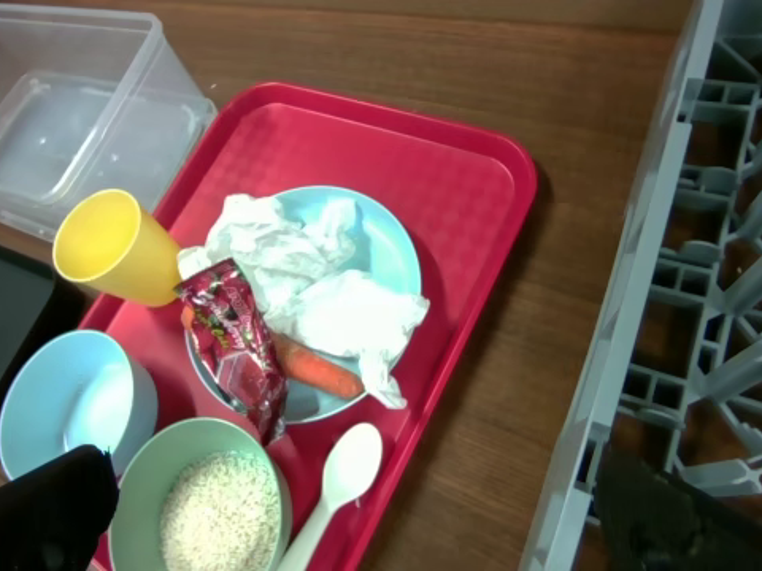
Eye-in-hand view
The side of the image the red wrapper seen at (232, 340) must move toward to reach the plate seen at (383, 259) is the right.
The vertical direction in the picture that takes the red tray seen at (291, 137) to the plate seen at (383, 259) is down.
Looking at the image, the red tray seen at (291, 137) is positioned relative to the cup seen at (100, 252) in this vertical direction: up.
